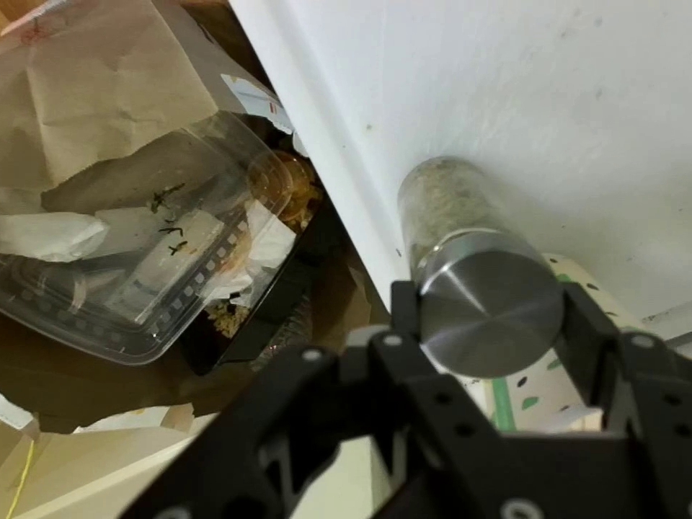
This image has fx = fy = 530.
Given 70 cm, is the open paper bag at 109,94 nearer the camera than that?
yep
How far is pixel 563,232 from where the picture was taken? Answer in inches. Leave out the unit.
9.8
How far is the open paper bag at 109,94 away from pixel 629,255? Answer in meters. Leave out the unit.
0.351
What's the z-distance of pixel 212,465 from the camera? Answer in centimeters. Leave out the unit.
8.7
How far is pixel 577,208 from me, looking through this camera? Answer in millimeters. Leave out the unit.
242
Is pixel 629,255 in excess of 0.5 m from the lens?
nope
